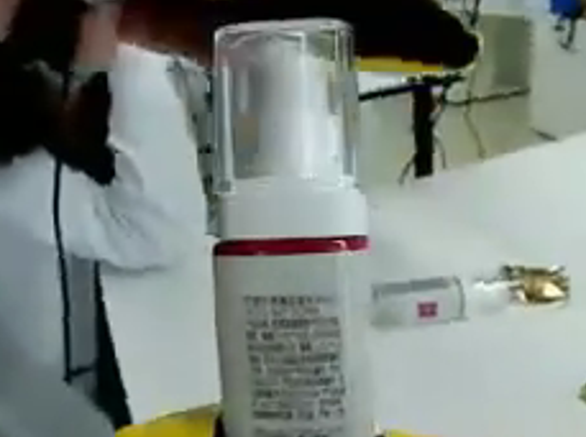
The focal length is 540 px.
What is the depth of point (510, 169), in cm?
71.7
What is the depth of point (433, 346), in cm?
39.3
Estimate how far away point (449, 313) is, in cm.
41.6
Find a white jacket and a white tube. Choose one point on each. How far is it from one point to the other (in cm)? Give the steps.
White jacket: pixel (144, 218), depth ≈ 51.9 cm
White tube: pixel (293, 279), depth ≈ 8.7 cm
Gap in the image plane ≈ 16.5 cm
Depth gap = 51.9 − 8.7 = 43.2 cm
Total distance = √(gap in the image plane² + depth gap²) = √(16.5² + 43.2²) = 46.2 cm
